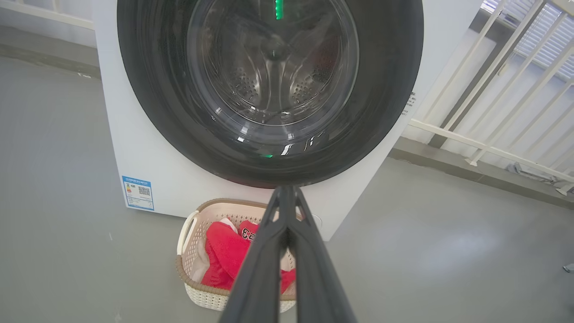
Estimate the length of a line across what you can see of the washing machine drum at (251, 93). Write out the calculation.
Actual size ≈ 48.5 cm
Edges: (135, 93), (410, 93)
Size in the image = 410 − 135 = 275 px
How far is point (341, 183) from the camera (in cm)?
55.5
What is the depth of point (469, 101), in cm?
149.6
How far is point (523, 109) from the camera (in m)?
1.428
